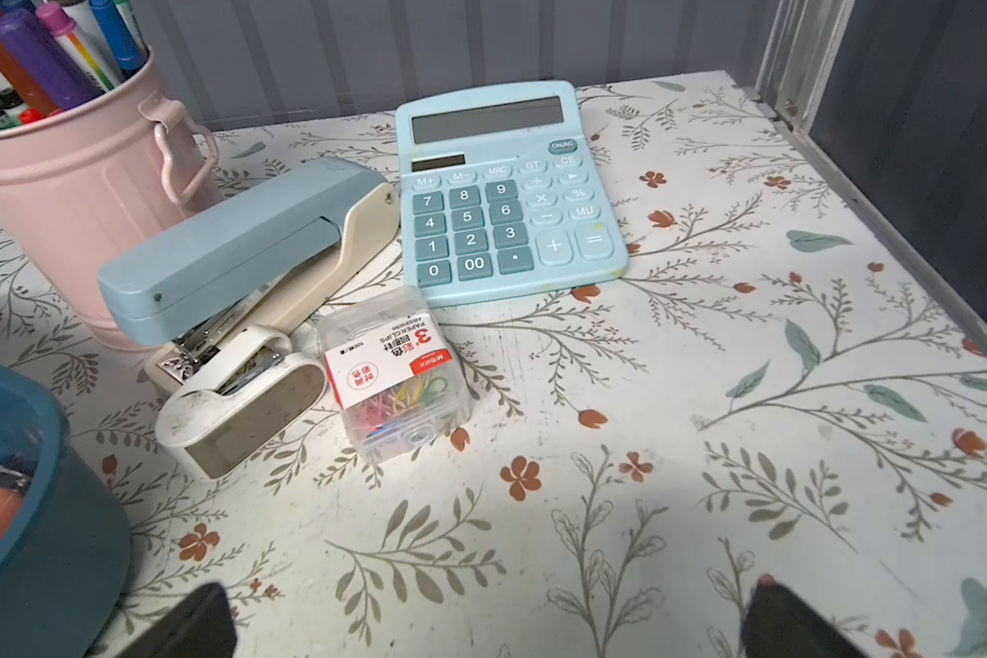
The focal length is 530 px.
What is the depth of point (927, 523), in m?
0.19
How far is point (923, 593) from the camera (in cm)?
17.3
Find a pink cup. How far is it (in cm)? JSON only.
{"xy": [85, 179], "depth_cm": 22.0}
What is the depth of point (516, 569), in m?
0.19
